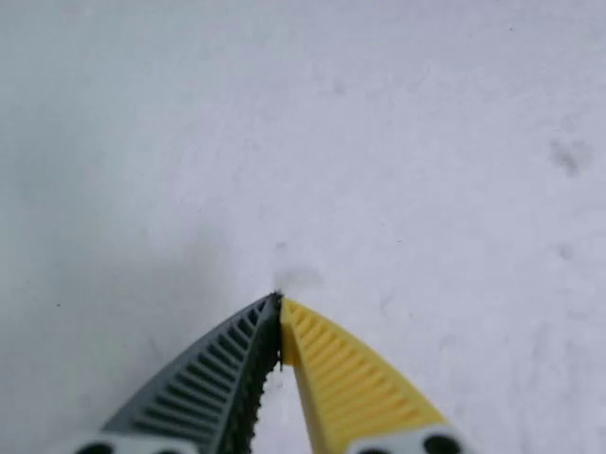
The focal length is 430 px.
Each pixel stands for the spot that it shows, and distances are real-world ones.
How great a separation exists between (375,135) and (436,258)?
6.6cm

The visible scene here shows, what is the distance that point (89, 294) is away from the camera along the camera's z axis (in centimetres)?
17.4

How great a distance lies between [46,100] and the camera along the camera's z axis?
207mm

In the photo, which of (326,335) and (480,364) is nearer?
(326,335)

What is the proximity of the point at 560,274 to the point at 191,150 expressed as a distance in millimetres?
174

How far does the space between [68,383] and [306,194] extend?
0.397 feet

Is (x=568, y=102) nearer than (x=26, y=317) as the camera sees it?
No

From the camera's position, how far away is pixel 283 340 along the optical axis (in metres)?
0.121

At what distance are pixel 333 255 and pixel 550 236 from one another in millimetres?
99

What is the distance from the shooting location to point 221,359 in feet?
0.329

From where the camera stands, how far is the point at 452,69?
225mm

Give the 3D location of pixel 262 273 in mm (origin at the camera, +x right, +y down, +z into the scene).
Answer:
(-17, 20, 181)

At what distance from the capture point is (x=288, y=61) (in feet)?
0.731

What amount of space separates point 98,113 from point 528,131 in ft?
0.689

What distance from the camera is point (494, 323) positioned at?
0.177 meters

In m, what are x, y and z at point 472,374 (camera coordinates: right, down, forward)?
(0.067, 0.058, 0.170)

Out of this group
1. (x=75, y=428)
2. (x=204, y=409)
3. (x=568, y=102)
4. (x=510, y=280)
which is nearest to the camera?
(x=204, y=409)

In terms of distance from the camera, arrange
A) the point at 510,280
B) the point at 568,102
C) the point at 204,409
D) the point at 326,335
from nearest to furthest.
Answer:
the point at 204,409 < the point at 326,335 < the point at 510,280 < the point at 568,102

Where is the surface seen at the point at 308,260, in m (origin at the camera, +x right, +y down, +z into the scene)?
(0.002, 0.014, 0.184)

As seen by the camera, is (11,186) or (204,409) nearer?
(204,409)

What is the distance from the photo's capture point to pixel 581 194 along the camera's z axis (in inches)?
7.94

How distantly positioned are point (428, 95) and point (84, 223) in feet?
0.572

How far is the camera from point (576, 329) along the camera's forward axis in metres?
0.178
